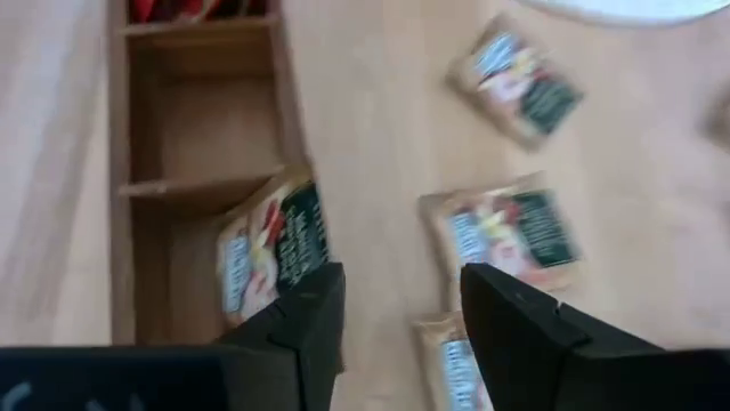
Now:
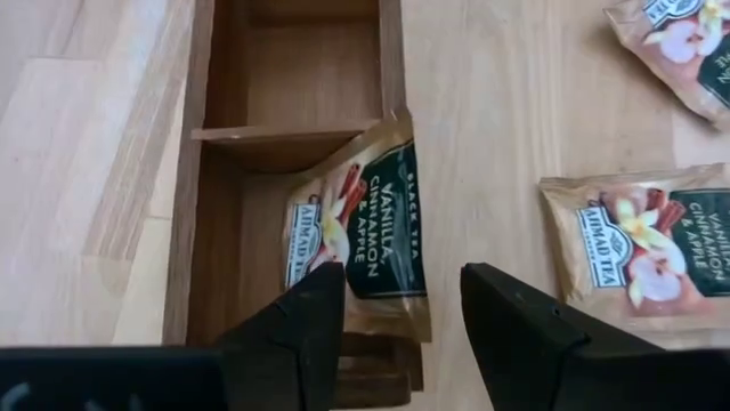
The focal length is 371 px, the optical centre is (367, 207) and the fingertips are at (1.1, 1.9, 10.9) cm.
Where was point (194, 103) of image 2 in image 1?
[118, 161]
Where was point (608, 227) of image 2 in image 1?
[471, 228]
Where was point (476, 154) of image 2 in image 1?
[368, 181]
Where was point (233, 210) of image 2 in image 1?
[162, 255]
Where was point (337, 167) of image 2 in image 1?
[259, 203]
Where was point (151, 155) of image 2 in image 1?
[63, 210]
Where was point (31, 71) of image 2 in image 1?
out of view
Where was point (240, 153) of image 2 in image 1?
[167, 203]
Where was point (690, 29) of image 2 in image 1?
[507, 78]
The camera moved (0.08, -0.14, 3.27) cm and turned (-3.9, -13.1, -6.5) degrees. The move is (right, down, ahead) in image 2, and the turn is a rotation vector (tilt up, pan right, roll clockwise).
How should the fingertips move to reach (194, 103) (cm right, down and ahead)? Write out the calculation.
Same point in image 1: (118, 161)
Lens distortion: small
Without the rotation = (118, 161) rotated by (3.9, 13.1, 6.5) degrees = (231, 121)
Disparity in x = 231 - 194 = 37 px
Pixels from centre = 231 - 367 = -136 px
Depth = (focal length * move right - pixels from centre * move ahead) / disparity = (371 * 0.08 - (-136) * 3.27) / 37 = (29.68 - (-444.72)) / 37 = 474.4 / 37 = 12.8 cm
Right of the camera = (x - centre x) * depth / focal length = (194 - 367) * 12.8 / 371 = -6.0 cm
Down from the camera = (y - centre y) * depth / focal length = (103 - 207) * 12.8 / 371 = -3.6 cm
Offset = (right, down, depth) - fingertips = (-6.0, -3.6, 12.8) - (1.1, 1.9, 10.9) = (-7.1, -5.5, 1.9) cm
Between the fingers? no
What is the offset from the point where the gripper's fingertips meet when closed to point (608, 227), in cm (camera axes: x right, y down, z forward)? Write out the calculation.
Same point in image 1: (471, 228)
Lens distortion: small
Without the rotation = (471, 228) rotated by (3.9, 13.1, 6.5) degrees = (568, 221)
Disparity in x = 568 - 608 = -40 px
Pixels from centre = 568 - 367 = 201 px
Depth = (focal length * move right - pixels from centre * move ahead) / disparity = (371 * 0.08 - 201 * 3.27) / (-40) = (29.68 - 657.27) / (-40) = -627.59 / (-40) = 15.7 cm
Right of the camera = (x - centre x) * depth / focal length = (608 - 367) * 15.7 / 371 = 10.2 cm
Down from the camera = (y - centre y) * depth / focal length = (227 - 207) * 15.7 / 371 = 0.8 cm
Offset = (right, down, depth) - fingertips = (10.2, 0.8, 15.7) - (1.1, 1.9, 10.9) = (9.1, -1.1, 4.8) cm
Between the fingers? no
